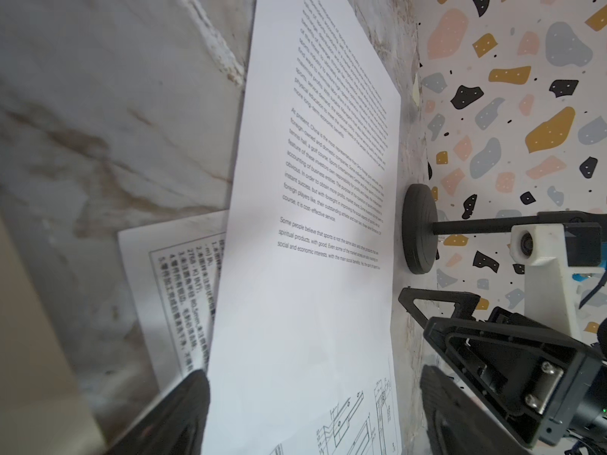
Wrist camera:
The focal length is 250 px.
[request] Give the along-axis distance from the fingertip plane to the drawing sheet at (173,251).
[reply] 2.5 centimeters
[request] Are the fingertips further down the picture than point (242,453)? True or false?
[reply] false
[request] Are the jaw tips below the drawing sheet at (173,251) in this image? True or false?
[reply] true
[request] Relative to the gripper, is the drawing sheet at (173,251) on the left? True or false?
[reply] true
